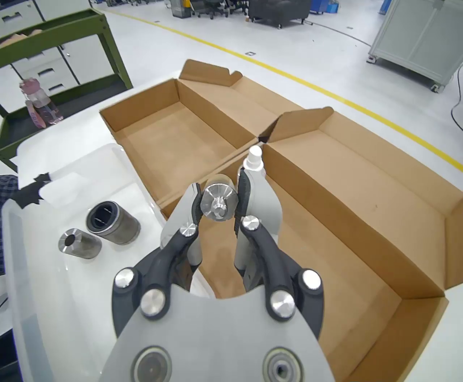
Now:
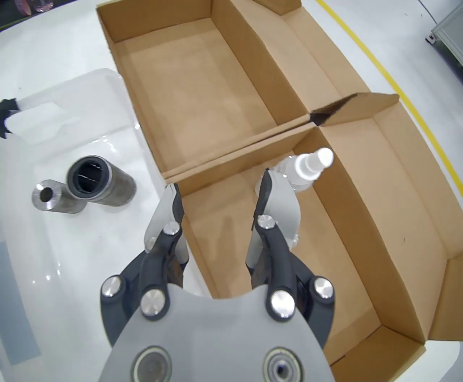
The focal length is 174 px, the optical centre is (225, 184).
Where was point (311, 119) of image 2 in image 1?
[259, 140]
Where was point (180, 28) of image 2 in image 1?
[160, 112]
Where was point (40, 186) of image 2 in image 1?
[65, 234]
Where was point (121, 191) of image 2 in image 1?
[128, 225]
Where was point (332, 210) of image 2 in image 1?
[306, 203]
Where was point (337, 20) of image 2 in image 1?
[286, 76]
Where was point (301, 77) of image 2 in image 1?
[248, 117]
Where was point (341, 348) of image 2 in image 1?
[368, 335]
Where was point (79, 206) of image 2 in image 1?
[95, 250]
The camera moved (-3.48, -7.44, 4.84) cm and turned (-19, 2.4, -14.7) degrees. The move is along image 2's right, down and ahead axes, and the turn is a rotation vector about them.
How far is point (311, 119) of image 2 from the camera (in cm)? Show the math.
Match in image 1: (259, 140)
Lens distortion: small
Without the rotation = (259, 140) rotated by (19, -2.4, 14.7) degrees = (275, 83)
Parallax in x = 275 - 311 = -36 px
Pixels from centre = 275 - 225 = 50 px
Depth = (focal length * move right - pixels from centre * move ahead) / parallax = (174 * (-3.48) - 50 * 4.84) / (-36) = (-605.52 - 242) / (-36) = -847.52 / (-36) = 23.5 cm
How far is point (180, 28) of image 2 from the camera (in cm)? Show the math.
Match in image 1: (160, 112)
Lens distortion: too large to triangulate
Depth by eye ≈ 32.9 cm
